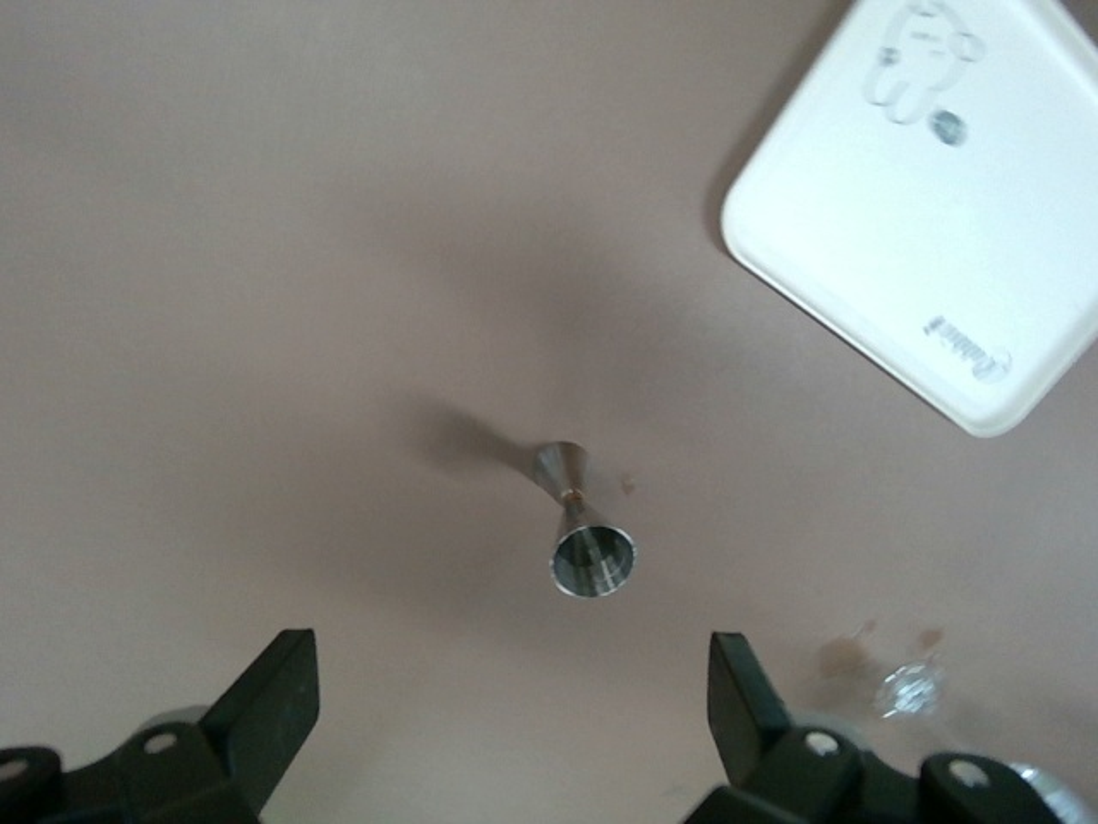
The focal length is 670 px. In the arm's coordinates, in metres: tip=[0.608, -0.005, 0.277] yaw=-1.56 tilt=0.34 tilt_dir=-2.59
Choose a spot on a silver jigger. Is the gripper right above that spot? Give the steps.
Silver jigger: at (596, 553)
Where the gripper would land: (456, 358)
Offset right in the image ≈ 0.068 m
Offset up in the image ≈ -0.094 m
Image right, in the arm's axes = (cos(yaw), sin(yaw)) = (cos(-1.56), sin(-1.56)) = (0.011, -1.000)
Image up, in the arm's axes = (-sin(yaw), cos(yaw)) = (1.000, 0.011)
Move = offset right × image right + offset up × image up = 0.068 × (0.011, -1.000) + (-0.094) × (1.000, 0.011) = (-0.093, -0.069) m
New position = tip + move = (0.608, -0.005) + (-0.093, -0.069) = (0.515, -0.074) m
Length of the move = √((-0.093)² + (-0.069)²) = 0.116 m
Lined up (within 0.02 m)? 0.116 ≥ 0.02, so no
